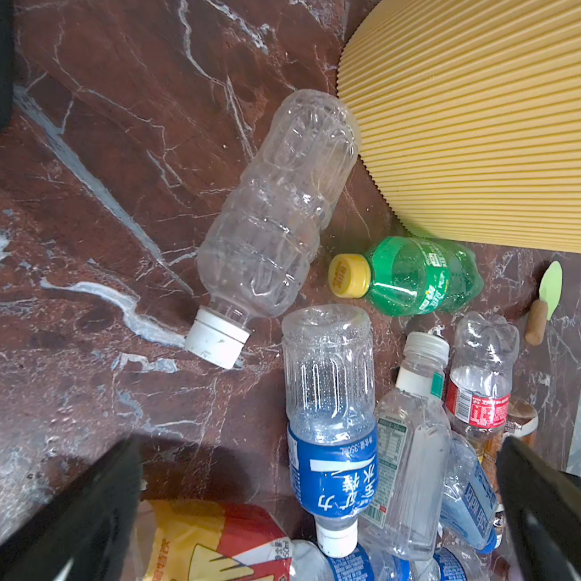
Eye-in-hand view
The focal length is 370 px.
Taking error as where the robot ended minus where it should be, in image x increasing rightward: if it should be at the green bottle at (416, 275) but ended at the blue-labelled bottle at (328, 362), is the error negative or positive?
Negative

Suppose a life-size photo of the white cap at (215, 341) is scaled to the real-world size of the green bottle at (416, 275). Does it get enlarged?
Yes

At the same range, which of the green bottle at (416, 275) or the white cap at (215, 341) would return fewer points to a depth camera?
The white cap

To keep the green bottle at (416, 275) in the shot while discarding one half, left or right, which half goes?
Left

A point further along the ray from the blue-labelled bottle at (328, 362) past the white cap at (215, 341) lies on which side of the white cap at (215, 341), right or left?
Left

